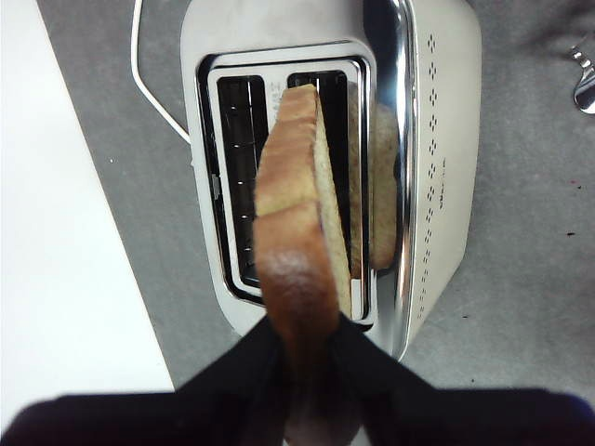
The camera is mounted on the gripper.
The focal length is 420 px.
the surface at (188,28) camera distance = 255 millimeters
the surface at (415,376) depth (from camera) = 84 millimeters
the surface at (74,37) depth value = 587 millimeters
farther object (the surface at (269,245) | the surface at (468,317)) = the surface at (468,317)
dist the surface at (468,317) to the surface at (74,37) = 617 millimeters
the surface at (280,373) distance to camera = 104 millimeters
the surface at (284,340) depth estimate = 99 millimeters
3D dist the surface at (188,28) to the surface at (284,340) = 222 millimeters
